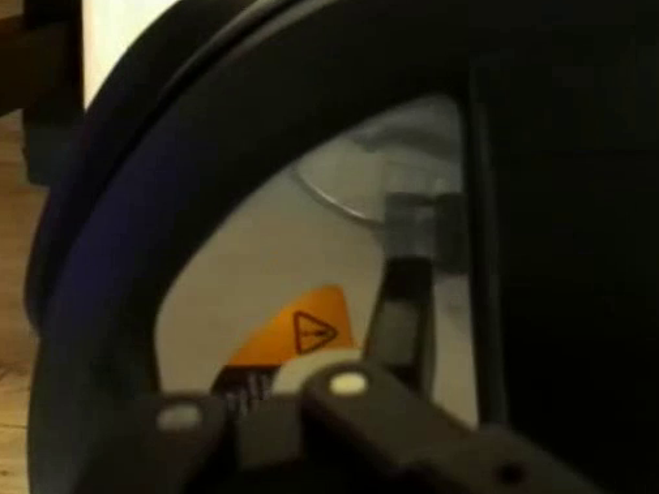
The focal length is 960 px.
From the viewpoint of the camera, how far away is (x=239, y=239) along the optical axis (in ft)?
0.721

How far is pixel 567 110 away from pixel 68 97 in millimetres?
1121

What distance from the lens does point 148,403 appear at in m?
0.114

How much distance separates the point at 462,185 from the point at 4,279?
1.312m

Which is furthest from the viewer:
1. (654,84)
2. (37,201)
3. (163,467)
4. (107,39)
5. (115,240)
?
(37,201)

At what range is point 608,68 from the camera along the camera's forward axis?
0.174 m

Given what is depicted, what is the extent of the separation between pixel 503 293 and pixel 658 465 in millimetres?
49

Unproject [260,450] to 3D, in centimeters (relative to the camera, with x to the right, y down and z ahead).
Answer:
(-0.7, 2.4, 11.6)

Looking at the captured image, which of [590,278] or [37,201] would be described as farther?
[37,201]

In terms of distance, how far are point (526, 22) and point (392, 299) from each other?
6.8 cm

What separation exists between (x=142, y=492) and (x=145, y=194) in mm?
122

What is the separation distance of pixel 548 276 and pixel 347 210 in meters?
0.050

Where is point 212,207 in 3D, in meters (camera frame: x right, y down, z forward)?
(-0.024, -0.008, 0.211)

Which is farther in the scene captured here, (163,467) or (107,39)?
(107,39)

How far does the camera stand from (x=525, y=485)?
0.089 m

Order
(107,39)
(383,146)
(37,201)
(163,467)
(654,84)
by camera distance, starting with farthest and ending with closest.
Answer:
(37,201), (107,39), (383,146), (654,84), (163,467)

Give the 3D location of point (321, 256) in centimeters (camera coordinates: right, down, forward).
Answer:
(-0.1, 0.2, 22.0)

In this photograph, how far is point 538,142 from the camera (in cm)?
17.9

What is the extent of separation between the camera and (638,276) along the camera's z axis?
0.180 m

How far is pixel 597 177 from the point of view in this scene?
17.7 cm

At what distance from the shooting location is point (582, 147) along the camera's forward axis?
177mm

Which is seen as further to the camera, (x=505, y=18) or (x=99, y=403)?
(x=99, y=403)

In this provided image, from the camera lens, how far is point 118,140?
0.789 ft
